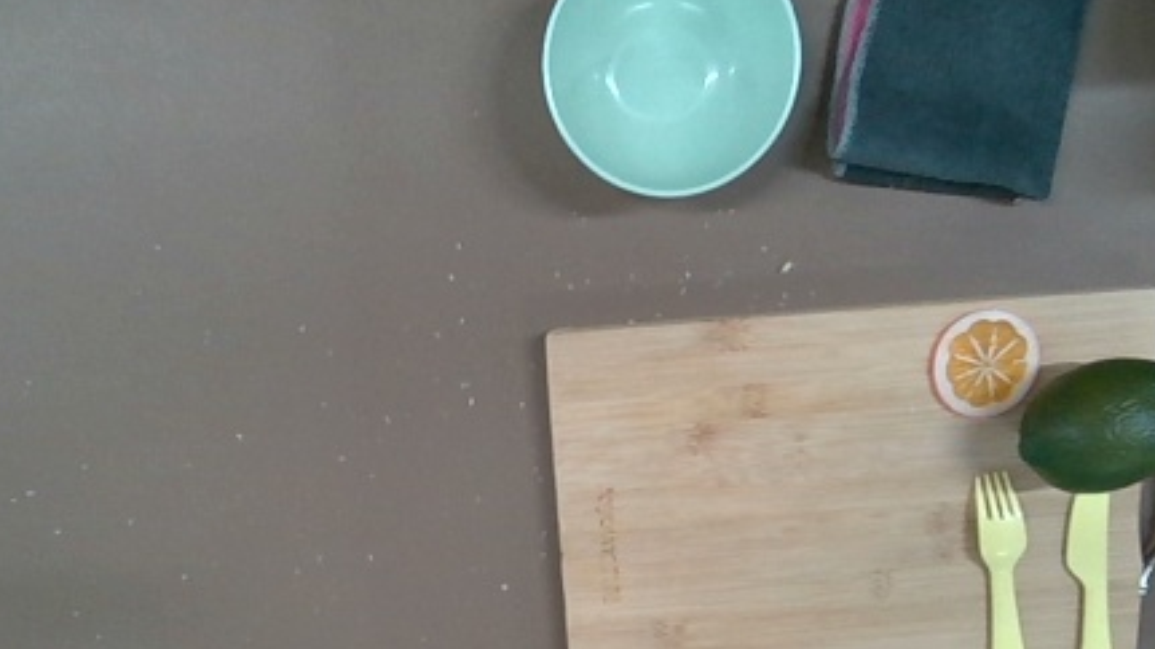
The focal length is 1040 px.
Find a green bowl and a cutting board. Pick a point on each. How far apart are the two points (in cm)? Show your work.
Green bowl: at (671, 60), depth ≈ 51.7 cm
Cutting board: at (848, 513), depth ≈ 57.4 cm
Offset in the image plane ≈ 25.3 cm
Depth offset = 57.4 − 51.7 = 5.7 cm
Straight-line distance = √(offset in the image plane² + depth offset²) = √(25.3² + 5.7²) = 25.9 cm
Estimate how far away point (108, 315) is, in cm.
56.4
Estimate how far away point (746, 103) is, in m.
0.505
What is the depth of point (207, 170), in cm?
54.5
